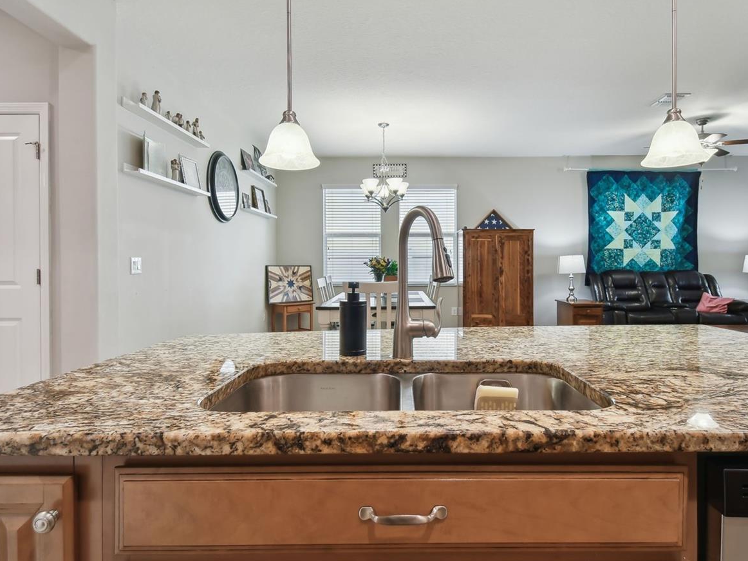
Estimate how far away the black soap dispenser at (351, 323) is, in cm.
124.7
